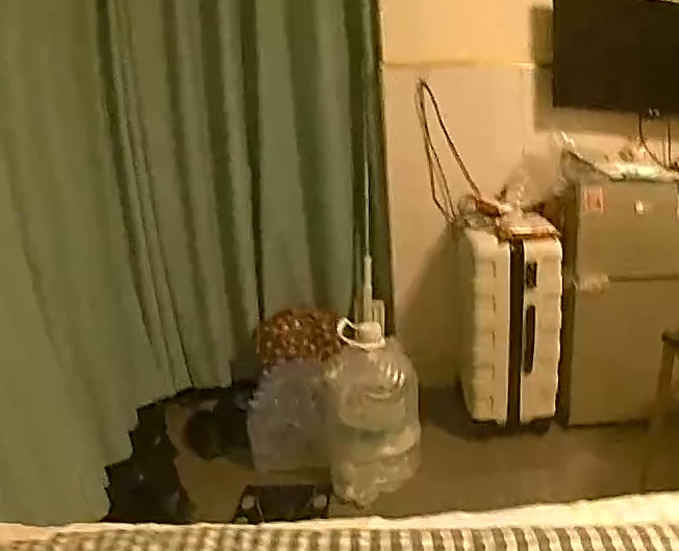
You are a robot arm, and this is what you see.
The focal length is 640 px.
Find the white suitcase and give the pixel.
column 507, row 327
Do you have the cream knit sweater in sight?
no
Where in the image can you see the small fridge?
column 627, row 296
